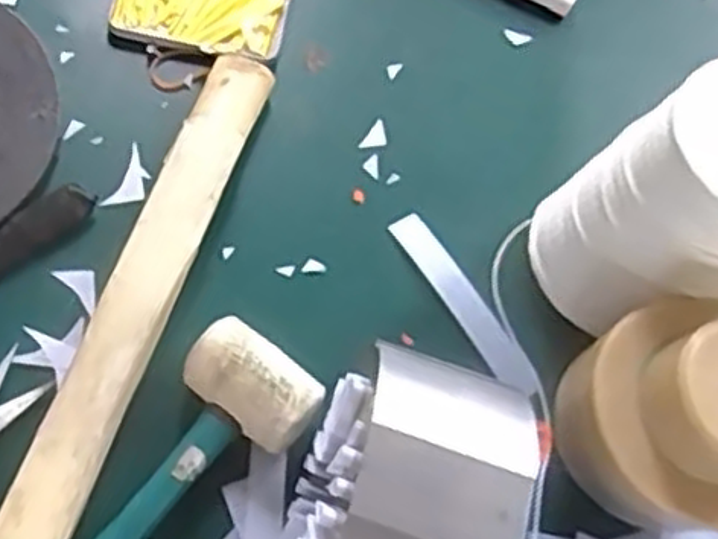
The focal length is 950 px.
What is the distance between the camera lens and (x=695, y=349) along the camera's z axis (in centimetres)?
49.0

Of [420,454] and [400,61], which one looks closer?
[420,454]

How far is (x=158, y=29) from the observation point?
24.03 inches

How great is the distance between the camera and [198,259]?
1.880 ft

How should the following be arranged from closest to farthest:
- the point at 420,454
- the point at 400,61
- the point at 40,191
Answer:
the point at 420,454
the point at 40,191
the point at 400,61

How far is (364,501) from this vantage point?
40.7 centimetres

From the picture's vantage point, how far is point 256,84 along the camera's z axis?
1.931 ft

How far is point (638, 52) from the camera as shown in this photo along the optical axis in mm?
694

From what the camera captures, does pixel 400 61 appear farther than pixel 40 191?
Yes

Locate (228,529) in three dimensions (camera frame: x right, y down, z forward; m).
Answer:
(-0.074, 0.142, 0.524)

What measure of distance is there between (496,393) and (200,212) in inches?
7.82

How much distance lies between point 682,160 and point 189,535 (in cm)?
31.3

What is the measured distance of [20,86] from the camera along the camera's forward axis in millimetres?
563

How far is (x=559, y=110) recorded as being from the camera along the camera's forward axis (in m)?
0.665

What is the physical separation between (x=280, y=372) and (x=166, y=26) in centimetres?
24.9

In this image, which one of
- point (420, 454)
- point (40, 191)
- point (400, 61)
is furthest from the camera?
point (400, 61)

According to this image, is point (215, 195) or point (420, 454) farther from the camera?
point (215, 195)

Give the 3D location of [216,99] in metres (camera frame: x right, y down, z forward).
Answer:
(-0.090, -0.105, 0.579)

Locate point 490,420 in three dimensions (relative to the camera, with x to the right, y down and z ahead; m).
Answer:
(0.053, 0.065, 0.439)

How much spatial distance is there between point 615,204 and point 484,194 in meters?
0.110

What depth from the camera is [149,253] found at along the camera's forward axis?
0.534 metres

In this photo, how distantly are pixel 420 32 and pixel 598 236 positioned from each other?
196 millimetres

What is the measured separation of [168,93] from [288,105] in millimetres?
81
